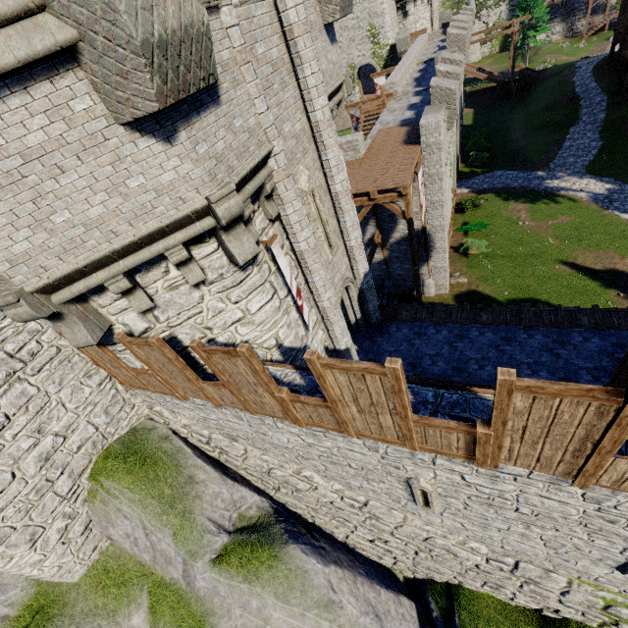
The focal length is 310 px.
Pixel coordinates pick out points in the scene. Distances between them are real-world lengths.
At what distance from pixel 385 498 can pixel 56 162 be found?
8940mm

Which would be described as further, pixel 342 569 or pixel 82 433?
pixel 342 569

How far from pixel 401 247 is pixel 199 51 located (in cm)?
1741

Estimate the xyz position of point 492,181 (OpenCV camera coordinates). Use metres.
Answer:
(17.00, -12.69, 29.97)

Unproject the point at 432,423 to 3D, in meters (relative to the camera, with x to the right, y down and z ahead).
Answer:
(1.53, 1.42, 4.06)

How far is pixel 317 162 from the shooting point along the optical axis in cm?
889

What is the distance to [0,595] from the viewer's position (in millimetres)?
7125

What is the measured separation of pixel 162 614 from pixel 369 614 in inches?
210

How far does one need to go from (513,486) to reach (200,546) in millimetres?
6917

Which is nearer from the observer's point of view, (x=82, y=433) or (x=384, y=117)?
(x=82, y=433)

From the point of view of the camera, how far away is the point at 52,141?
3852 millimetres

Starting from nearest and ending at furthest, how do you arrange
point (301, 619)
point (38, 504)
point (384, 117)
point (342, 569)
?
point (38, 504)
point (301, 619)
point (342, 569)
point (384, 117)

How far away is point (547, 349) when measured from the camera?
34.0ft

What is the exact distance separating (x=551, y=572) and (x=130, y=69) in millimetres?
12015

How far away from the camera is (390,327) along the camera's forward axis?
1315 centimetres

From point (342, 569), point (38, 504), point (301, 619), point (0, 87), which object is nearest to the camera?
point (0, 87)

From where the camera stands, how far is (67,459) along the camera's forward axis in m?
7.14

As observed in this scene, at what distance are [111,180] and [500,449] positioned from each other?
244 inches

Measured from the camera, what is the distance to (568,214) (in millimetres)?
23438

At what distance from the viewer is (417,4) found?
37781mm

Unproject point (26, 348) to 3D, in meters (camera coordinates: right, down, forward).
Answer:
(-5.89, 0.71, 6.42)

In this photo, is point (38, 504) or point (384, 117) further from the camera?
point (384, 117)

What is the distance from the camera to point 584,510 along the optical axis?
448cm
